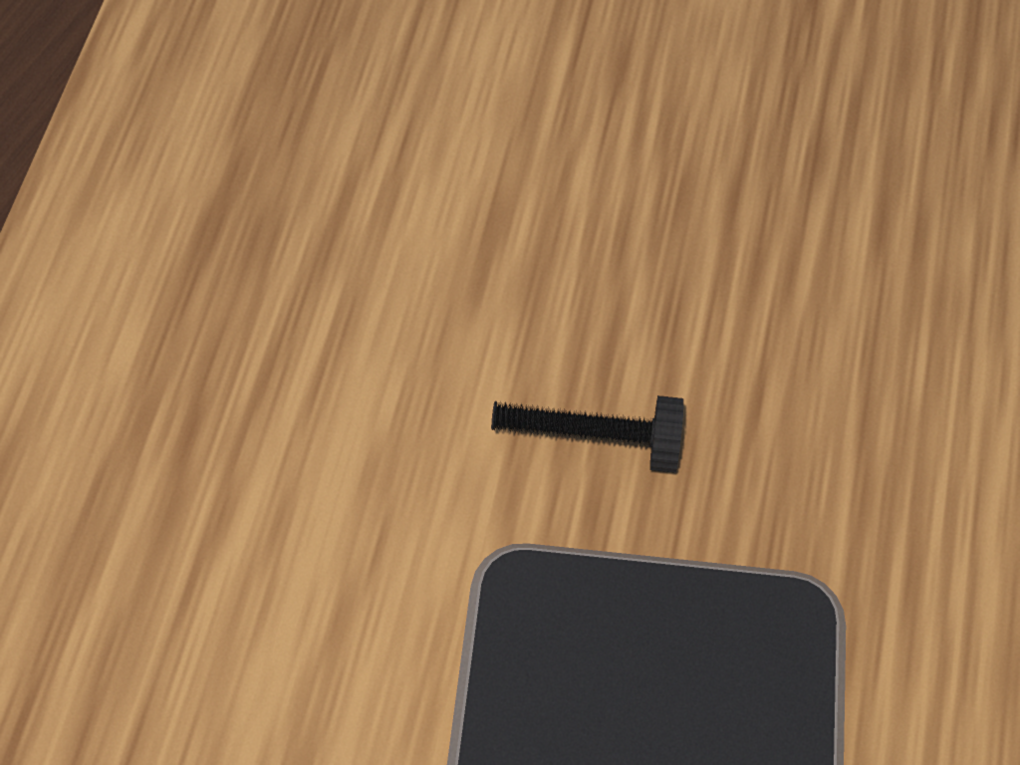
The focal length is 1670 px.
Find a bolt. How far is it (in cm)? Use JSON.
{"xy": [607, 427], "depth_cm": 32.0}
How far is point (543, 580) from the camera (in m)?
0.306
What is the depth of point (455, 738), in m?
0.292
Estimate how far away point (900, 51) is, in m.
0.377
